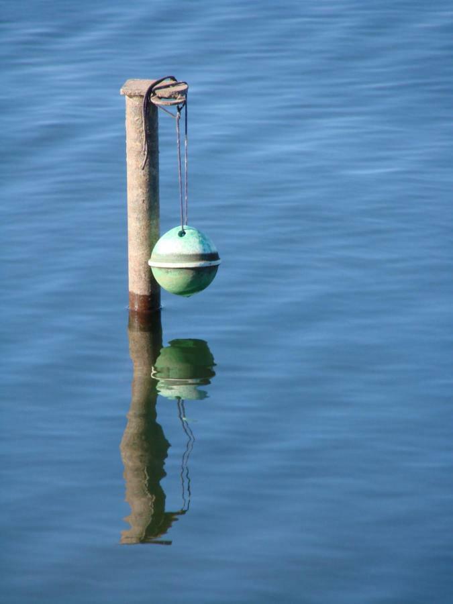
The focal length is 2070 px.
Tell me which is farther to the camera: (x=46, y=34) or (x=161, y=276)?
(x=46, y=34)

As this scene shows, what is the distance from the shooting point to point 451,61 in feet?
98.9

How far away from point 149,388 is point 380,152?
387 inches

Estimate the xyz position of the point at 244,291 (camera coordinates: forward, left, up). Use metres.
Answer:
(17.66, -0.15, 0.09)

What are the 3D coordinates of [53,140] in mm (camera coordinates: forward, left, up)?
(25031, 2090, 1948)

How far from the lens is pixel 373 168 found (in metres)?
23.0

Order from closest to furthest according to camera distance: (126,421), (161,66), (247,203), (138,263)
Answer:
(126,421)
(138,263)
(247,203)
(161,66)

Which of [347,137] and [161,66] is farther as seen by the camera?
[161,66]

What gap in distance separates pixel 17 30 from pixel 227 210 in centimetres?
1468

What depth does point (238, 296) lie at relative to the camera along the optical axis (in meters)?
17.5

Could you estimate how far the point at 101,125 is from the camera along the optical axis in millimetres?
26266

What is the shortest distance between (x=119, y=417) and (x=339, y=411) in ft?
4.77

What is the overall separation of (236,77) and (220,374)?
15435 mm

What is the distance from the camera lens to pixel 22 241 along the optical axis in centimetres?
1945

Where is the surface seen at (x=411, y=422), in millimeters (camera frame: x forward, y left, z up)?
(13305, -1188, -773)

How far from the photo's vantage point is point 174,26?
114 feet

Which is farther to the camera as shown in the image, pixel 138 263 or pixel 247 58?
pixel 247 58

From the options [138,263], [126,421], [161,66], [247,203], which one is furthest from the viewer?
[161,66]

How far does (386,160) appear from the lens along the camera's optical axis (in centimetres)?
2344

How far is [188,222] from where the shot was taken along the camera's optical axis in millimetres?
20359

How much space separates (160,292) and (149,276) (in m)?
0.55

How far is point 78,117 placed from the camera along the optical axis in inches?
1054

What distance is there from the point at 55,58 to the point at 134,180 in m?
16.5
